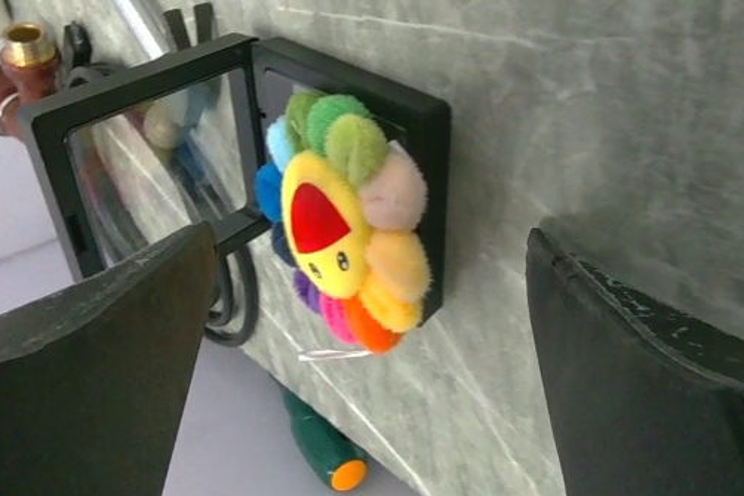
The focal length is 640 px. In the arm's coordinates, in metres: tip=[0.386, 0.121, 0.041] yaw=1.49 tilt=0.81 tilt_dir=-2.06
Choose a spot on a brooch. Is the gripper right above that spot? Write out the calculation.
Brooch: at (347, 218)
Spot straight below the gripper: (387, 233)
Offset right in the picture ≈ -0.010 m
Offset up in the picture ≈ 0.001 m
Picture right, in the arm's axes = (cos(yaw), sin(yaw)) = (cos(1.49), sin(1.49)) = (0.081, 0.997)
Picture up, in the arm's axes = (-sin(yaw), cos(yaw)) = (-0.997, 0.081)
Move = offset right · picture right + offset up · picture up = -0.010 · (0.081, 0.997) + 0.001 · (-0.997, 0.081) = (-0.002, -0.010) m
Goal = tip + move = (0.386, 0.121) + (-0.002, -0.010) = (0.384, 0.111) m
Length of the move = √((-0.002)² + (-0.010)²) = 0.010 m
Lined up (within 0.02 m)? 0.010 < 0.02, so yes
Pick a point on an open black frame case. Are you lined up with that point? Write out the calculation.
Open black frame case: at (214, 136)
Spot straight below the gripper: (387, 233)
Offset right in the picture ≈ -0.112 m
Offset up in the picture ≈ -0.029 m, ignoring height (the point only appears above the landing spot because of the viewpoint)
Picture right, in the arm's axes = (cos(yaw), sin(yaw)) = (cos(1.49), sin(1.49)) = (0.081, 0.997)
Picture up, in the arm's axes = (-sin(yaw), cos(yaw)) = (-0.997, 0.081)
Move = offset right · picture right + offset up · picture up = -0.112 · (0.081, 0.997) + (-0.029) · (-0.997, 0.081) = (0.020, -0.114) m
Goal = tip + move = (0.386, 0.121) + (0.020, -0.114) = (0.406, 0.007) m
Length of the move = √(0.020² + (-0.114)²) = 0.116 m
Lined up (within 0.02 m)? 0.116 ≥ 0.02, so no
